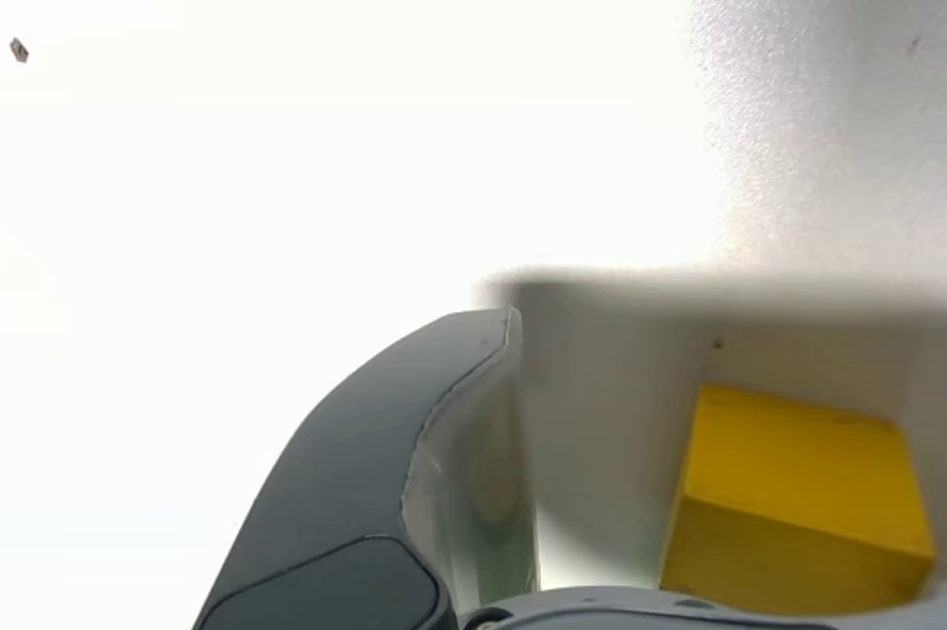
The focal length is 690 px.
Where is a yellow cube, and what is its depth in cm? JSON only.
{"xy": [801, 505], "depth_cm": 11.8}
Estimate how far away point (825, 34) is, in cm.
10.9
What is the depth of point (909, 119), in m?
0.112
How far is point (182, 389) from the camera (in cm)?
20.2
